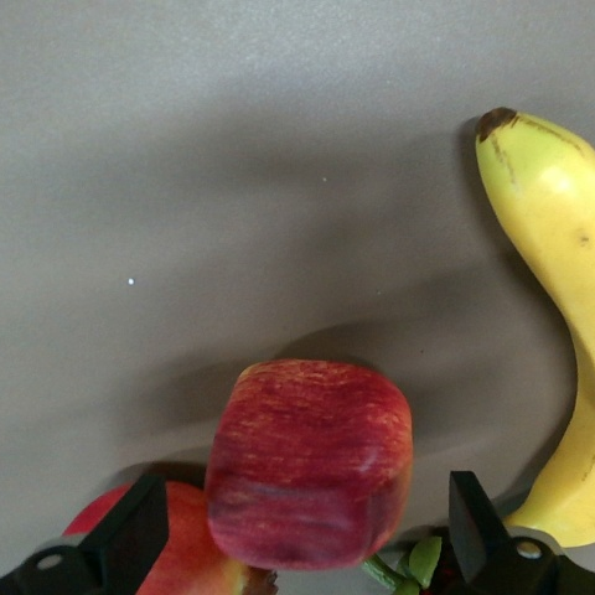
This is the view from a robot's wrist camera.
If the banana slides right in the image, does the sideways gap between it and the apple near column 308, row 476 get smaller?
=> no
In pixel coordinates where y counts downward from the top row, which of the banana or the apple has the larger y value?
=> the apple
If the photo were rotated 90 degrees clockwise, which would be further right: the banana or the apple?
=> the banana
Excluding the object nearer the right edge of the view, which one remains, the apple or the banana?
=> the apple
